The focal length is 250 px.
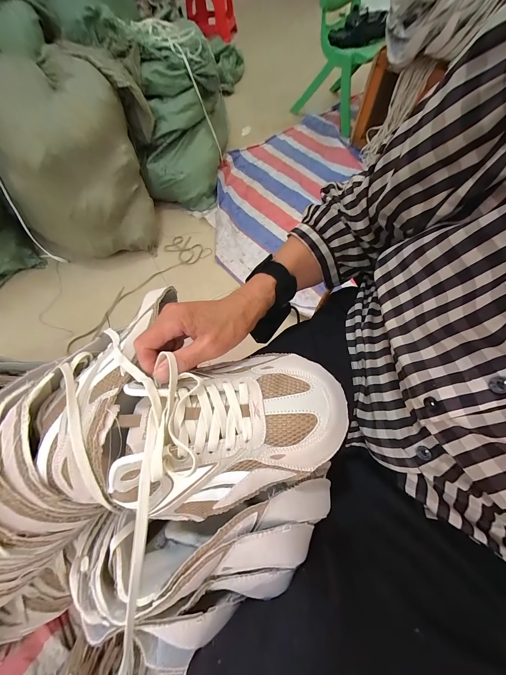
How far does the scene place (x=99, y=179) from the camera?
69.9cm

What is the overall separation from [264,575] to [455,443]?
19.6 centimetres

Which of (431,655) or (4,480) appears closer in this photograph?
(431,655)

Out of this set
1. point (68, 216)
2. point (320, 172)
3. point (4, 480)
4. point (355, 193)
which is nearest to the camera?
point (4, 480)

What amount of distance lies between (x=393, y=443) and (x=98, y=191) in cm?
91.1

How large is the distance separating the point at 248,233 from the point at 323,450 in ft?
3.017

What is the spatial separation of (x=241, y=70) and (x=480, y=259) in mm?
1829

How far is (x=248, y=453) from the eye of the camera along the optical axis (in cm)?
21.1

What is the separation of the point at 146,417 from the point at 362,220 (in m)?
0.296

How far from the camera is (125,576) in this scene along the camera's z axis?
0.215 meters

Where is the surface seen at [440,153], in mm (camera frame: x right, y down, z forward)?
(125, -123, 170)

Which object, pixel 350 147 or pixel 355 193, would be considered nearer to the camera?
pixel 355 193

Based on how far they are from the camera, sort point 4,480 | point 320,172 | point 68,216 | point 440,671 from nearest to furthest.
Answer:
1. point 440,671
2. point 4,480
3. point 68,216
4. point 320,172

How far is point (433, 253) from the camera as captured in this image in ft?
0.633

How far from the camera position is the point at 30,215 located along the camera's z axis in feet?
2.705

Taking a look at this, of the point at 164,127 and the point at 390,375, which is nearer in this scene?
the point at 390,375

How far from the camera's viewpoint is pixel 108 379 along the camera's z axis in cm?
24.2

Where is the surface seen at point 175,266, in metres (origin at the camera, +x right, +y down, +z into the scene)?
(-0.278, -0.256, 0.916)

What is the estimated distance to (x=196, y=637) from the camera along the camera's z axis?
21.9 centimetres

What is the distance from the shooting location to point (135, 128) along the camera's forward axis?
0.864m

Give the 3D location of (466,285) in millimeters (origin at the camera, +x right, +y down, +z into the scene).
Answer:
(148, -36, 176)

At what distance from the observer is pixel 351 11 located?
104.3 centimetres

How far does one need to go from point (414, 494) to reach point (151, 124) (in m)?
1.177
